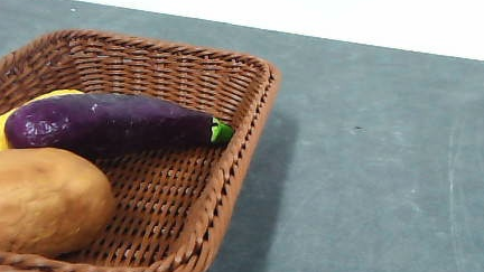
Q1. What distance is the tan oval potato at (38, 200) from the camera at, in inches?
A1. The camera is 9.1 inches from the tan oval potato at (38, 200).

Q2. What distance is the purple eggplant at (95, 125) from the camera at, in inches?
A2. The camera is 11.3 inches from the purple eggplant at (95, 125).

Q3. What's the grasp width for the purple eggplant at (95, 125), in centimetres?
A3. About 3.7 centimetres, judging by the image.

